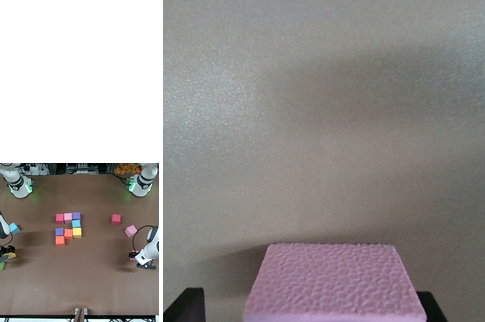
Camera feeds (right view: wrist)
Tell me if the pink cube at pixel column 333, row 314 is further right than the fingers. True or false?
true
